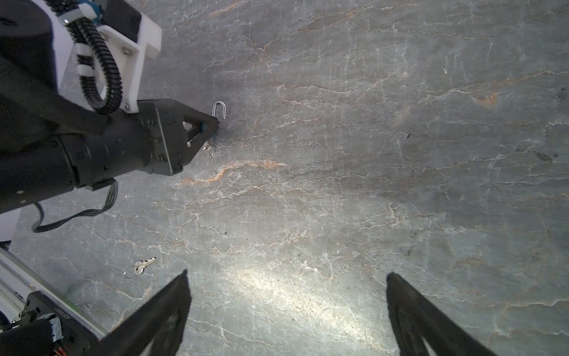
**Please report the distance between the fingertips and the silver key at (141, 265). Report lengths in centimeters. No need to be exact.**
32 centimeters

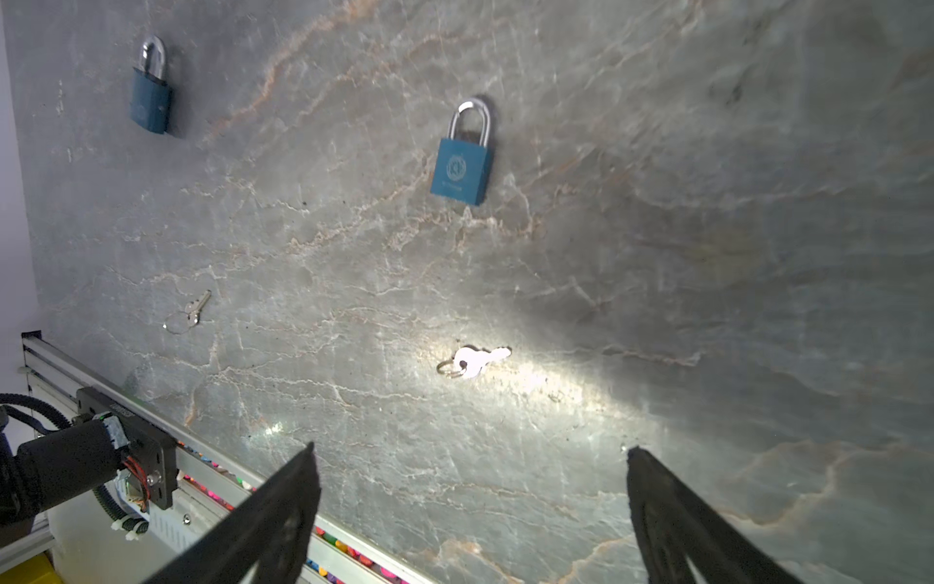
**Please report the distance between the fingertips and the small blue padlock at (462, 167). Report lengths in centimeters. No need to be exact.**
11 centimeters

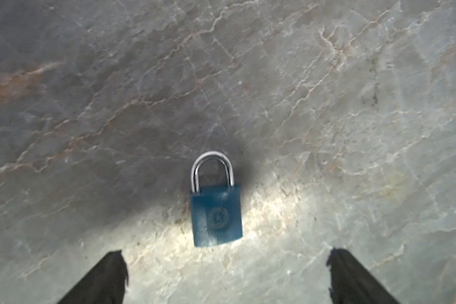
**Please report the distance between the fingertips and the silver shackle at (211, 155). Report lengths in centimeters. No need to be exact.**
5 centimeters

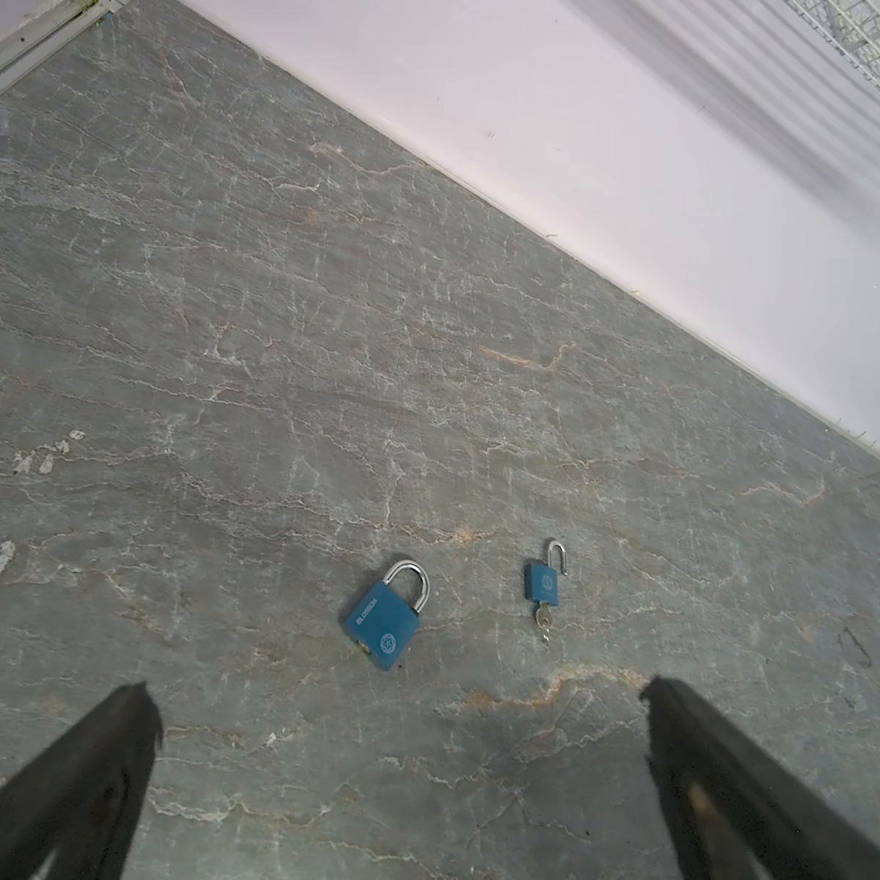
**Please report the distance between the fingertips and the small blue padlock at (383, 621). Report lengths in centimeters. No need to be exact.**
21 centimeters

